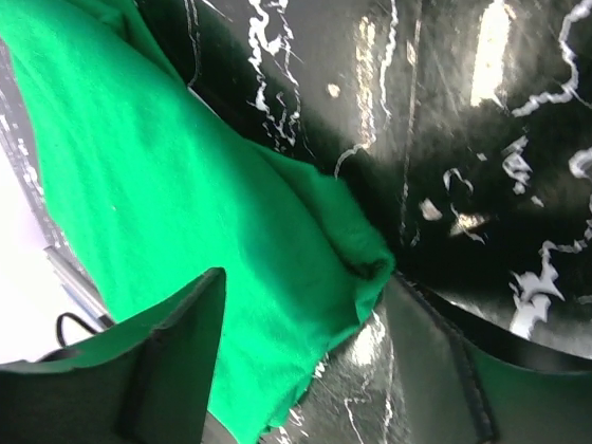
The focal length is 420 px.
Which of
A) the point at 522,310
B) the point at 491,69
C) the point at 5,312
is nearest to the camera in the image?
the point at 491,69

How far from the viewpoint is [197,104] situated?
0.522 ft

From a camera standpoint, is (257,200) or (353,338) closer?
(257,200)

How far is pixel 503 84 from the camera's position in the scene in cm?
9.6

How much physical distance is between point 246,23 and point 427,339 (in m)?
0.120

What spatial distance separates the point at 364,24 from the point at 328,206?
0.193ft

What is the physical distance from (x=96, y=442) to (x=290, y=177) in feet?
0.342

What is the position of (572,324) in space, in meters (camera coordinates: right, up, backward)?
(0.075, -0.028, -0.109)

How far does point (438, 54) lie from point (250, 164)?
0.238 feet

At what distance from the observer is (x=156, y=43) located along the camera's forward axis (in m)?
0.190

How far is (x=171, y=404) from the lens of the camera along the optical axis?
9.3 cm

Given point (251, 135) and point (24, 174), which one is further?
point (24, 174)

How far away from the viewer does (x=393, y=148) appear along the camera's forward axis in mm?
126

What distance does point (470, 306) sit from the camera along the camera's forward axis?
131mm

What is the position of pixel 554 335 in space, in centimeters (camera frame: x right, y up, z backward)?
(7.4, -3.2, -11.4)

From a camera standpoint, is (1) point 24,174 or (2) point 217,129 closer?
(2) point 217,129

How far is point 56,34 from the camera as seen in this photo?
7.01 inches

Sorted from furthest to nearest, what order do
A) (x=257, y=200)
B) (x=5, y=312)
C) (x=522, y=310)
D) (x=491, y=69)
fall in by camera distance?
1. (x=5, y=312)
2. (x=257, y=200)
3. (x=522, y=310)
4. (x=491, y=69)

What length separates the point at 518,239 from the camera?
11.0cm

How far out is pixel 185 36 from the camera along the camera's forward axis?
0.175 m

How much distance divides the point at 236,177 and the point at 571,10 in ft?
0.347

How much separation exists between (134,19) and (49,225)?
1.509ft

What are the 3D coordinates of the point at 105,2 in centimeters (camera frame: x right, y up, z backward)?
(-8.7, 10.0, -19.0)
